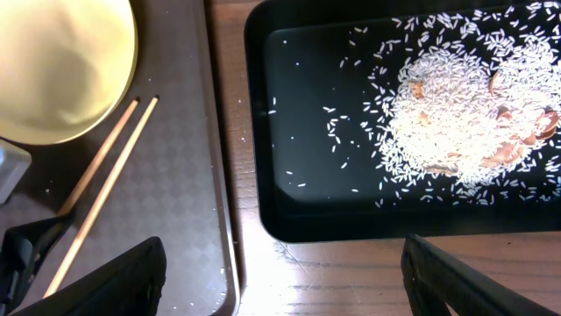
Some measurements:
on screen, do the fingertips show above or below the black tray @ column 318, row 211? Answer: In the picture, the fingertips are below the black tray @ column 318, row 211.
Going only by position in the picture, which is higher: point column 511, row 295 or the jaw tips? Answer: The jaw tips are higher in the picture.
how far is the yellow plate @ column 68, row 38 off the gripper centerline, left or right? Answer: Just about 7.7 inches to the left.
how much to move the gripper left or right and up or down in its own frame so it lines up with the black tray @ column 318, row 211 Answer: Shift 1.4 inches to the right and 3.3 inches down.
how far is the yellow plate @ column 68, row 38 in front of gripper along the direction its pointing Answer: The yellow plate @ column 68, row 38: 8.2 inches.
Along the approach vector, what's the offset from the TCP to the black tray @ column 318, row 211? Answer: 5.7 inches forward.
